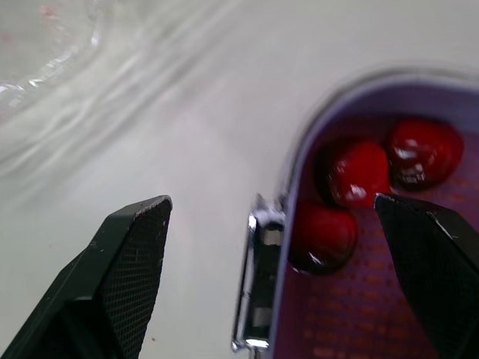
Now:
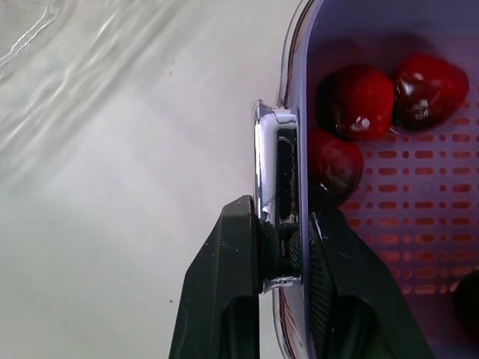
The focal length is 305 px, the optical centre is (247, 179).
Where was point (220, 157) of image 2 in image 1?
[218, 207]
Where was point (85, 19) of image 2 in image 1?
[111, 56]
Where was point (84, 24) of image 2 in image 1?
[109, 61]
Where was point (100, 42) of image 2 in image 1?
[122, 79]
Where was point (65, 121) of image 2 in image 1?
[77, 150]
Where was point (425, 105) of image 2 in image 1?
moved
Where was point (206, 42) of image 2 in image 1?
[222, 94]
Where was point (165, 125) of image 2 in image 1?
[170, 169]
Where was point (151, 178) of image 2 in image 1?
hidden
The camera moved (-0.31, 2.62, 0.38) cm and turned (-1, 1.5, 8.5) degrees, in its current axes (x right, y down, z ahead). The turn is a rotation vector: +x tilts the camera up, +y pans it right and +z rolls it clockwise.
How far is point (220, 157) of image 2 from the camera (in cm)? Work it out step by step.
In image 1: (218, 207)
Lens distortion: small
Corrected for the turn = (218, 207) rotated by (1, -1.5, -8.5) degrees = (214, 206)
Disparity in y = 206 - 157 = 49 px
Pixels from centre = 206 - 179 = 27 px
Depth = (focal length * move down - pixels from centre * move ahead) / disparity = (305 * 2.62 - 27 * 0.38) / 49 = (799.1 - 10.26) / 49 = 788.84 / 49 = 16.1 cm
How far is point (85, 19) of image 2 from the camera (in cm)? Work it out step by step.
In image 1: (111, 56)
Lens distortion: small
Corrected for the turn = (111, 56) rotated by (1, -1.5, -8.5) degrees = (83, 71)
Disparity in y = 71 - 19 = 52 px
Pixels from centre = 71 - 179 = -108 px
Depth = (focal length * move down - pixels from centre * move ahead) / disparity = (305 * 2.62 - (-108) * 0.38) / 52 = (799.1 - (-41.04)) / 52 = 840.14 / 52 = 16.2 cm
